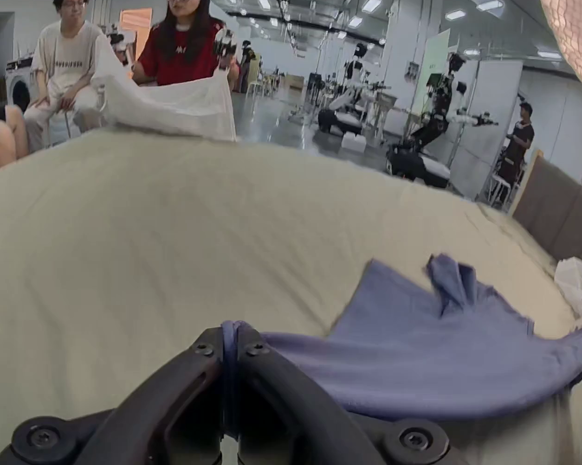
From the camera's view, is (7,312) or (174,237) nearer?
(7,312)

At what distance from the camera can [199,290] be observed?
0.323 meters

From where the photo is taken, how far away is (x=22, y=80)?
42.97 inches

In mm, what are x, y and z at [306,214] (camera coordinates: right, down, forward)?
(34, -39, 570)

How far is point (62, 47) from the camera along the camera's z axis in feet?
2.866

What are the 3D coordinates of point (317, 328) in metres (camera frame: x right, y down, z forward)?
(0.038, 0.122, 0.326)

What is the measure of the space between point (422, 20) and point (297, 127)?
4.154 meters

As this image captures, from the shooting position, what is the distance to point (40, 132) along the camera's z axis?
0.944 m

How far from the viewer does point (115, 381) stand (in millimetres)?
191

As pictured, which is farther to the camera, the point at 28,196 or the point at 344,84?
the point at 344,84

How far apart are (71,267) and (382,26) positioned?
7.958 metres

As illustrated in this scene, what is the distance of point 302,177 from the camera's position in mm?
755

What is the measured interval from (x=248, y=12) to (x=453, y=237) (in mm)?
7769

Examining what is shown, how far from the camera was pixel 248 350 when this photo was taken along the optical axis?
8.7 centimetres

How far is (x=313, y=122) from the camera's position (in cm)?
444.1

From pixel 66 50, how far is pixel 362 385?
1981 mm

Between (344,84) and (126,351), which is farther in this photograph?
(344,84)

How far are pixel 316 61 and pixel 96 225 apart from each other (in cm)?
710.0

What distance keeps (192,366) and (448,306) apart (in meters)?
0.470

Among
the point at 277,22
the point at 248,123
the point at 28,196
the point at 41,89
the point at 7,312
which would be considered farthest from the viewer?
the point at 277,22

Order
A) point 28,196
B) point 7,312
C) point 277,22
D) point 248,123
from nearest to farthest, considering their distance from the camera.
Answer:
point 7,312, point 28,196, point 248,123, point 277,22

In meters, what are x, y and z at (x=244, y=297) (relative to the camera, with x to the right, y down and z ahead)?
(-0.059, 0.087, 0.337)

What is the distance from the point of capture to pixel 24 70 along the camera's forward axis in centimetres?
103.1
